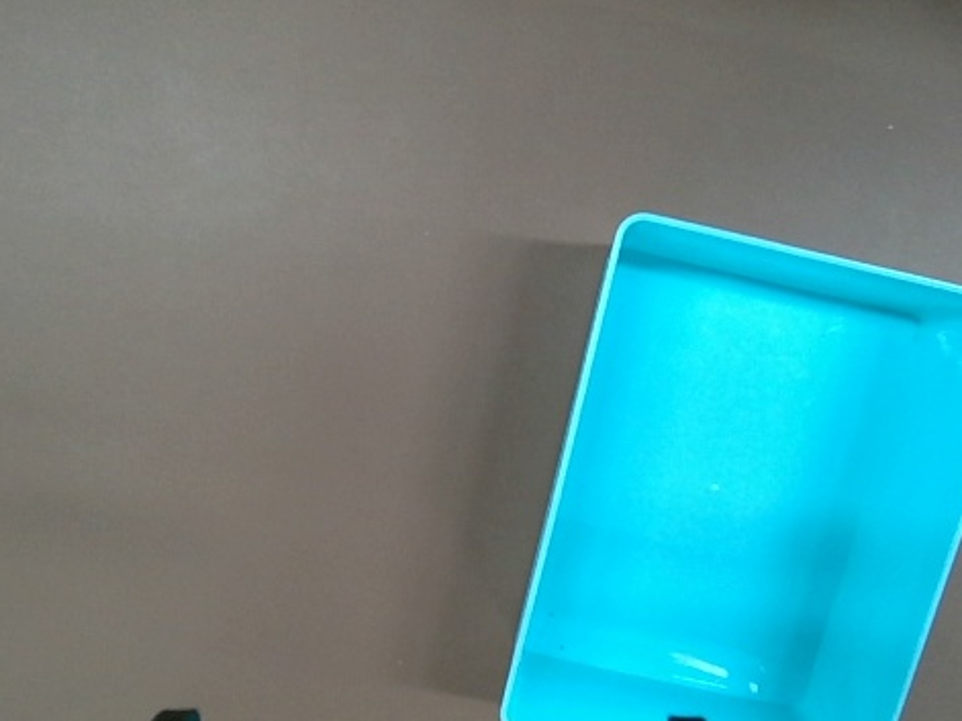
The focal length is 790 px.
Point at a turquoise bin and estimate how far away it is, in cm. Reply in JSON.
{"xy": [785, 421], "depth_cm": 55.2}
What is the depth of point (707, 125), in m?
0.521
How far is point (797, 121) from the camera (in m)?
0.519
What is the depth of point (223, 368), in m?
0.557
